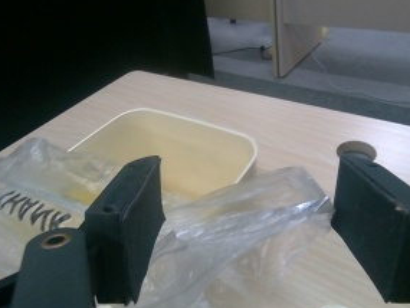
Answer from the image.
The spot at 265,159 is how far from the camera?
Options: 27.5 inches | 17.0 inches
17.0 inches

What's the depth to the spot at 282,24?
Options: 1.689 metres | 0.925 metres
1.689 metres

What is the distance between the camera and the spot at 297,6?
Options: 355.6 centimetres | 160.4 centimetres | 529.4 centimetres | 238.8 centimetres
160.4 centimetres

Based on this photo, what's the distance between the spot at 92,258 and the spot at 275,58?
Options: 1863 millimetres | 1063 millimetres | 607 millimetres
1863 millimetres

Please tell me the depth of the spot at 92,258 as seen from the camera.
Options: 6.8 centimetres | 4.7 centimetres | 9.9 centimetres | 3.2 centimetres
6.8 centimetres

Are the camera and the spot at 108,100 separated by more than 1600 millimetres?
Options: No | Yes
No

